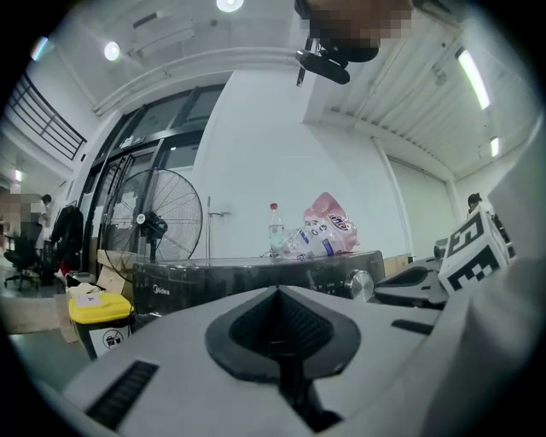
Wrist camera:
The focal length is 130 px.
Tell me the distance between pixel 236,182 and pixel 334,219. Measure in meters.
Roughly 0.93 metres.

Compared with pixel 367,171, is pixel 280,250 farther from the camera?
No.

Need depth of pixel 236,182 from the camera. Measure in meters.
Roughly 1.07 metres.

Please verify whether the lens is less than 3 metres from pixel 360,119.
Yes.

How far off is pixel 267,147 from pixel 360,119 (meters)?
Roughly 1.59 metres.

